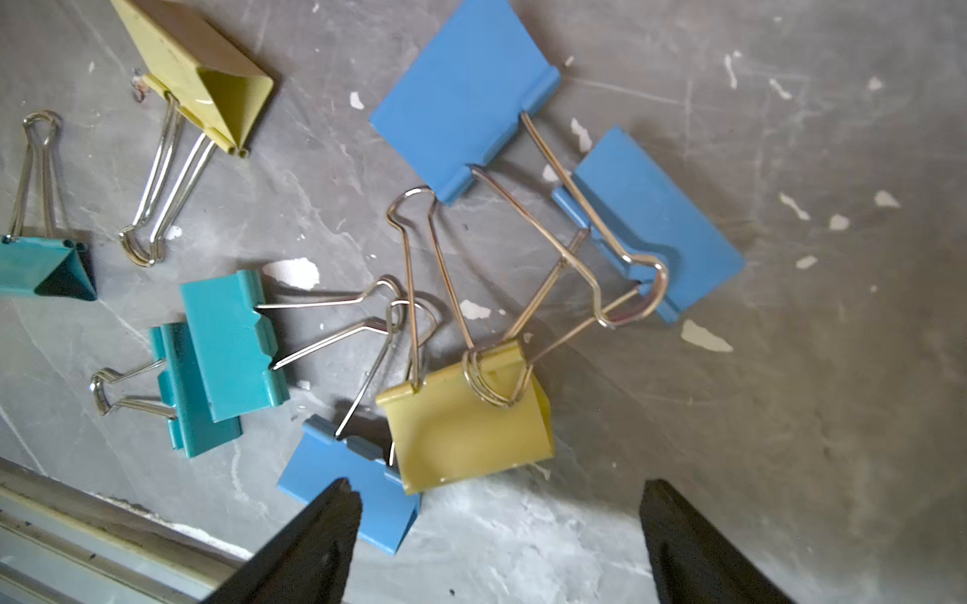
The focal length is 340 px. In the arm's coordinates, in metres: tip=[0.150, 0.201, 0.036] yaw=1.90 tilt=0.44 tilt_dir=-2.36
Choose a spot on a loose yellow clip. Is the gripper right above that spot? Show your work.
Loose yellow clip: at (465, 426)
Where the gripper would land: (502, 475)
Offset right in the picture ≈ -0.012 m
Offset up in the picture ≈ 0.014 m
Picture right, in the arm's axes = (cos(yaw), sin(yaw)) = (cos(1.90), sin(1.90)) = (-0.323, 0.946)
Picture up, in the arm's axes = (-sin(yaw), cos(yaw)) = (-0.946, -0.323)
Move = offset right × picture right + offset up × picture up = -0.012 × (-0.323, 0.946) + 0.014 × (-0.946, -0.323) = (-0.009, -0.016) m
Target = tip + move = (0.150, 0.201) + (-0.009, -0.016) = (0.141, 0.185) m
Length of the move = √((-0.009)² + (-0.016)²) = 0.018 m
Lined up (within 0.02 m)? 0.018 < 0.02, so yes
